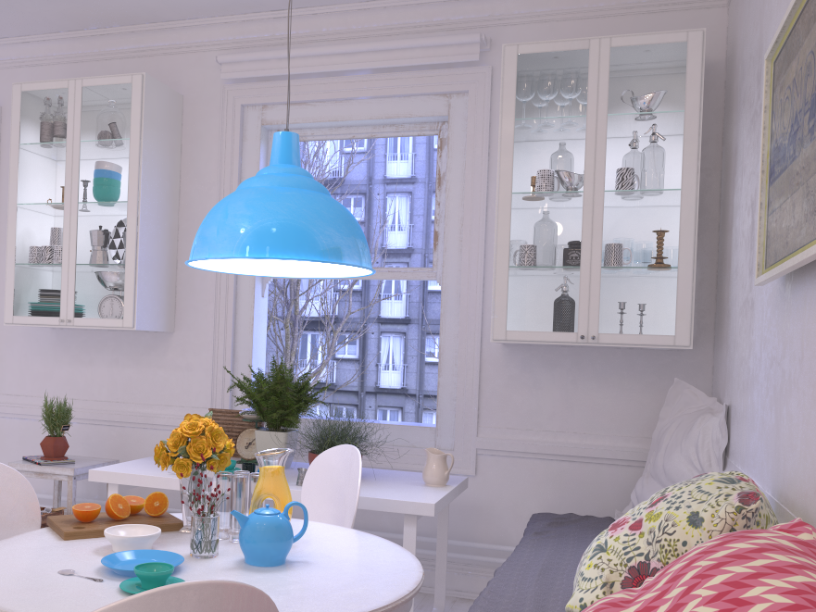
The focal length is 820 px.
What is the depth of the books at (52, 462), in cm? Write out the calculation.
Opposite edges: (22, 459), (74, 461)
Real size: about 27.3 cm
Size in pixels = sqrt((74 - 22)^2 + (461 - 459)^2) = 52 px
Depth = focal length * real size / size in pixels = 820 * 27.3 / 52 = 430.5 cm
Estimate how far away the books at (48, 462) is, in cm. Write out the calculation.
Opposite edges: (23, 460), (75, 461)
Real size: about 26.9 cm
Size in pixels = sqrt((75 - 23)^2 + (461 - 460)^2) = 52 px
Depth = focal length * real size / size in pixels = 820 * 26.9 / 52 = 424.2 cm
